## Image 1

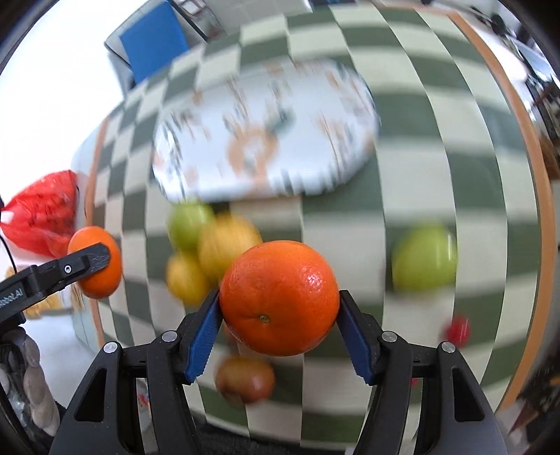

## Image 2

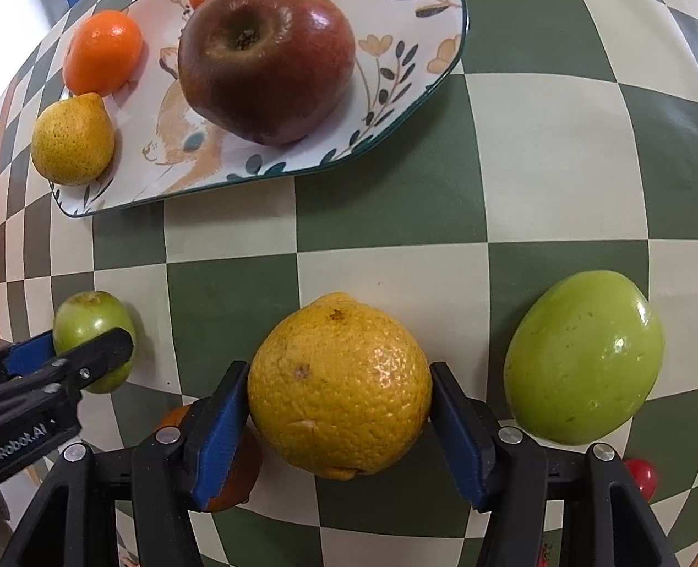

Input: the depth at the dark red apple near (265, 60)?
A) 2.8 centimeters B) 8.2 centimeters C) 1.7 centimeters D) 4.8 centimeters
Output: B
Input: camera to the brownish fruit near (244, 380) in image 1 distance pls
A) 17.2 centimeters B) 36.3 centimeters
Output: A
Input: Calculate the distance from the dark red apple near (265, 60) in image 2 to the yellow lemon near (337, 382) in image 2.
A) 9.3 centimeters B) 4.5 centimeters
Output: A
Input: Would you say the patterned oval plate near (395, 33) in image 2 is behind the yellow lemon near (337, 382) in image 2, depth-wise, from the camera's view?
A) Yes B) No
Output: A
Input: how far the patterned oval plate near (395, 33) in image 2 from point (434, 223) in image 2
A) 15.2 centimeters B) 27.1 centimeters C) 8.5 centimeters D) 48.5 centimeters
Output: C
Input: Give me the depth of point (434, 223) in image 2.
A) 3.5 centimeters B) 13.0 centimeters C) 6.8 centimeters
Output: B
